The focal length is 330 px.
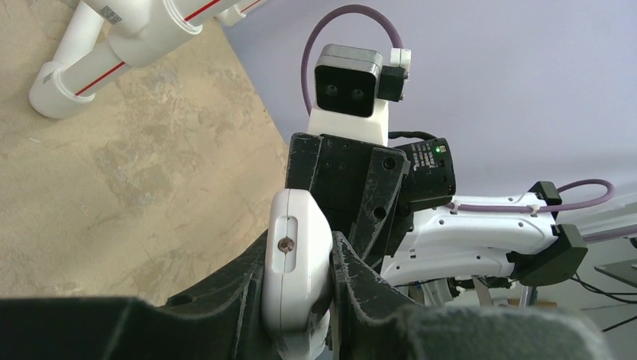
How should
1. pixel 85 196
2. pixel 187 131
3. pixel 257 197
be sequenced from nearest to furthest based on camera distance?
pixel 85 196 → pixel 187 131 → pixel 257 197

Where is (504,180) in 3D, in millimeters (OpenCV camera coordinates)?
(407, 1, 708)

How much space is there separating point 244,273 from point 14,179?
0.936 ft

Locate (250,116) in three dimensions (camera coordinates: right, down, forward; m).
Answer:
(-0.128, -0.119, 0.617)

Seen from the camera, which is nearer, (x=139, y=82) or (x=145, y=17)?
(x=145, y=17)

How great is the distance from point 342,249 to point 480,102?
638 millimetres

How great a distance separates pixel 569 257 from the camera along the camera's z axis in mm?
359

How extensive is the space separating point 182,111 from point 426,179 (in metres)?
0.349

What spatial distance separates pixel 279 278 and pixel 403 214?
0.797 feet

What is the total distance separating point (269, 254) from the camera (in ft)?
0.326

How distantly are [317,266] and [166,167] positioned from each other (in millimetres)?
360

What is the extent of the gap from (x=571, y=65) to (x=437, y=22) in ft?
0.856

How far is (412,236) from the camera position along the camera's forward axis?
352 mm

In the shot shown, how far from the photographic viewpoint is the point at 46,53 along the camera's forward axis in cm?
32.2

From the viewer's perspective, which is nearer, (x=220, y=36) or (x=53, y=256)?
(x=53, y=256)

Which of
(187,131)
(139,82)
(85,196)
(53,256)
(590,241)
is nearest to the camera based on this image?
(53,256)

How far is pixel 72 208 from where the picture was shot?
0.297 meters

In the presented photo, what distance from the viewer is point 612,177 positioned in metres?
0.666

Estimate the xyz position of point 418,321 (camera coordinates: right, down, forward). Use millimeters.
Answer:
(12, 16, 38)

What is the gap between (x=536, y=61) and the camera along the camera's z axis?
596 mm

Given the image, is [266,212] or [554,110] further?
[554,110]

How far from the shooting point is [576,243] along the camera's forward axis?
35.0cm

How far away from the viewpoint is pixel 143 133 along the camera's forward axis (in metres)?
0.393
